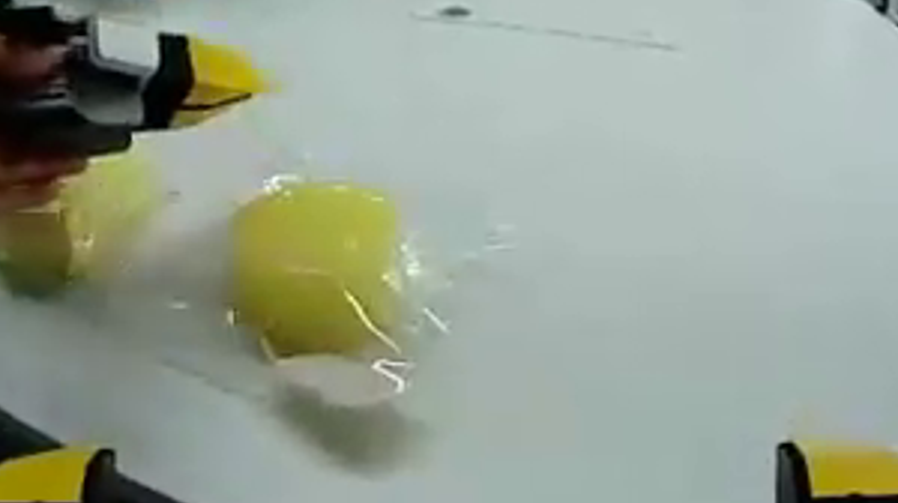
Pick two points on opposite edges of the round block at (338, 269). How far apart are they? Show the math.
Real size ≈ 7.3 cm
Opposite edges: (231, 269), (402, 269)
Size in the image = 402 - 231 = 171 px
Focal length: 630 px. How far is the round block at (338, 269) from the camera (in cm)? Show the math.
Distance from the camera = focal length * real size / size in the image = 630 * 7.3 / 171 = 26.9 cm
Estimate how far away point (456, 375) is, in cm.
24.3
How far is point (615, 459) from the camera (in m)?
0.205
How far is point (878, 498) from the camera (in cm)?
7.4
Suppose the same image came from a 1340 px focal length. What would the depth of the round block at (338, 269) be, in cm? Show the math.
Distance from the camera = focal length * real size / size in the image = 1340 * 7.3 / 171 = 57.2 cm
